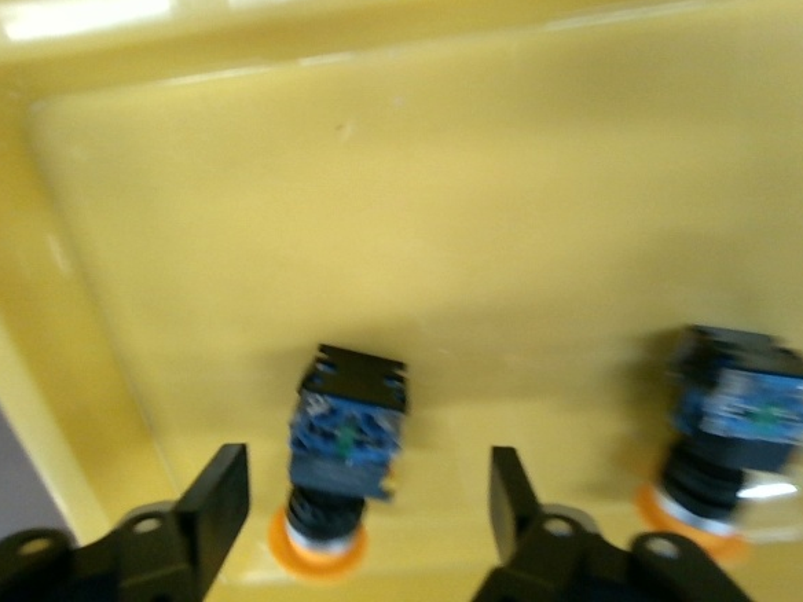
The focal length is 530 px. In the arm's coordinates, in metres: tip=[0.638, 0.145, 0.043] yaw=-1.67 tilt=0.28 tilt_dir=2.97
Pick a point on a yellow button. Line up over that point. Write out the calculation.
Yellow button: at (347, 443)
Going straight down, the gripper lands at: (376, 444)
Gap right in the picture ~ -0.009 m
Gap up in the picture ~ 0.000 m
Picture right, in the arm's axes = (cos(yaw), sin(yaw)) = (cos(-1.67), sin(-1.67)) = (-0.099, -0.995)
Picture up, in the arm's axes = (-sin(yaw), cos(yaw)) = (0.995, -0.099)
Move = gap right * picture right + gap up * picture up = -0.009 * (-0.099, -0.995) + 0.000 * (0.995, -0.099) = (0.001, 0.009) m
Target = tip + move = (0.638, 0.145) + (0.001, 0.009) = (0.639, 0.154) m
Distance to move = sqrt(0.001**2 + 0.009**2) = 0.009 m
Lined up already (within 0.02 m)? 0.009 < 0.02, so yes
